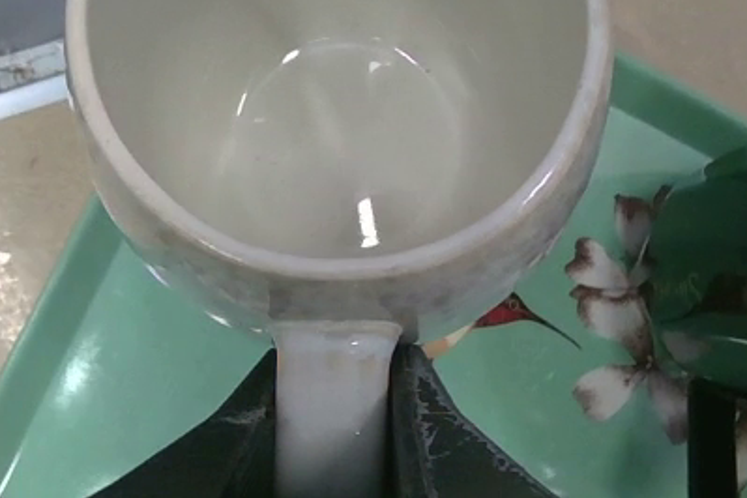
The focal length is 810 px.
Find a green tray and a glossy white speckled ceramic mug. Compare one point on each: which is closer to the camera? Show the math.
Green tray: at (81, 412), depth ≈ 25.1 cm
Glossy white speckled ceramic mug: at (339, 62), depth ≈ 15.9 cm
Compare the depths: 15.9 < 25.1
Closer to the camera: glossy white speckled ceramic mug
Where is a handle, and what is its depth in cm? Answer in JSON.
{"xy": [334, 352], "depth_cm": 11.7}
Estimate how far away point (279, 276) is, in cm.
10.7
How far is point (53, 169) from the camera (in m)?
0.25
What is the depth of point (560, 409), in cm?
26.7
